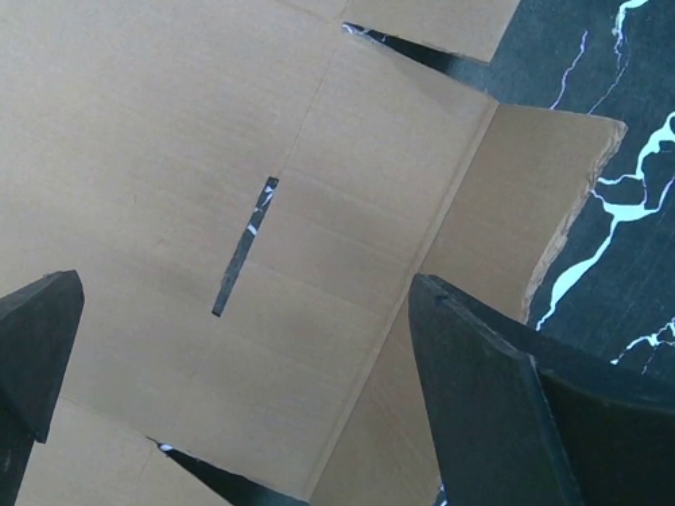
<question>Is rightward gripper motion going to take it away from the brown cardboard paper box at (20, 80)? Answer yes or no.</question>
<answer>yes</answer>
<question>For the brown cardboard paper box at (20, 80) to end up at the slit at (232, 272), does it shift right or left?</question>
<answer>right</answer>
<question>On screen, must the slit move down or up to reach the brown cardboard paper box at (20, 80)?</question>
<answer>up</answer>
